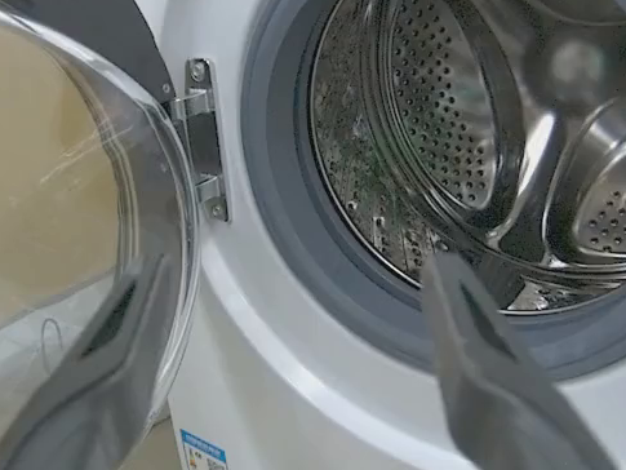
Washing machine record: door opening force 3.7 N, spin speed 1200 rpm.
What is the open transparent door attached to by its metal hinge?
The door is attached to the front of the white washing machine.

hey which is further back, pixel (584, 327) or the drum at (496, 127)
Return JSON.
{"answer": "drum at (496, 127)"}

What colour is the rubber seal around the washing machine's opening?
The rubber seal is grey.

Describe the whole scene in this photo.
A white front-loading washing machine stands with its clear round door swung open to the left, showing a shiny metal interior full of small holes. Two dark grey gripper fingers reach in from the bottom of the view. Part of a blue and white label is visible low on the machine's front.

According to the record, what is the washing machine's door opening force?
3.7 N

